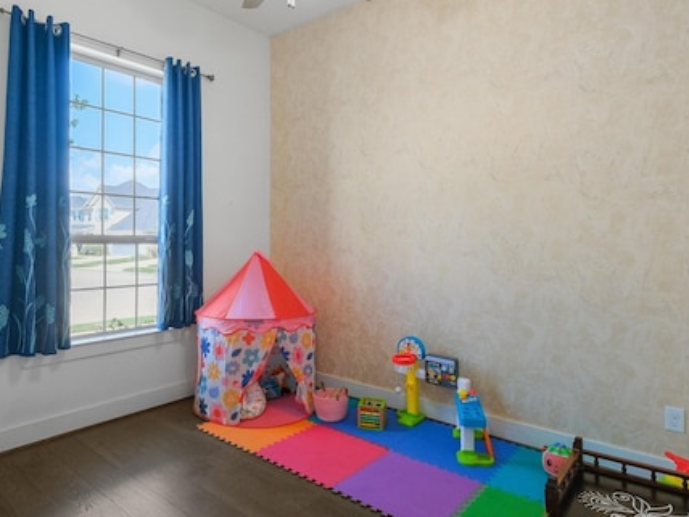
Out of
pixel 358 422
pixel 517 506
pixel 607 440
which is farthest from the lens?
pixel 358 422

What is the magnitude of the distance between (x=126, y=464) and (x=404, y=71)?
296cm

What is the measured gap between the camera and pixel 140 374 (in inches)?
121

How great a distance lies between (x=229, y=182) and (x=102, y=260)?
1162mm

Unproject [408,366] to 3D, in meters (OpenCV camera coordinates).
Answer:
(0.39, 0.68, 2.94)

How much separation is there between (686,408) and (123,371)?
3197 mm

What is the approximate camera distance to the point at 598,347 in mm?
2502

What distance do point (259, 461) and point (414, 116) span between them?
7.74ft

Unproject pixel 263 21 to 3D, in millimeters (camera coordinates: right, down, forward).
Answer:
(-677, -1948, 3589)

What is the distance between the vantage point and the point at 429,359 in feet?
9.83

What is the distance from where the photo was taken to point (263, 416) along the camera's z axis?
9.91ft

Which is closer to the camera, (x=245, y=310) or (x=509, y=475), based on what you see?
(x=509, y=475)

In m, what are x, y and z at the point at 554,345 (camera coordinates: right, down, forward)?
(1.16, 0.48, 2.63)

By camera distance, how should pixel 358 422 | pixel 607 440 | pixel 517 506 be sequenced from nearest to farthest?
1. pixel 517 506
2. pixel 607 440
3. pixel 358 422

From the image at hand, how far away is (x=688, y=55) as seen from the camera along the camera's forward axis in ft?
7.28

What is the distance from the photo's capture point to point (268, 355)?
2.98 metres

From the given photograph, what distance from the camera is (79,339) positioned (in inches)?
111

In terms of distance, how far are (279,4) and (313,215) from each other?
5.31 ft

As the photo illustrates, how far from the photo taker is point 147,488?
2.13 meters

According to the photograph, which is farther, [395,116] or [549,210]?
[395,116]

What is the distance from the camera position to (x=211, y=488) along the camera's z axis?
7.05 ft

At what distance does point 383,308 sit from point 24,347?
2.24 m

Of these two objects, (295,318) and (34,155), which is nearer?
(34,155)
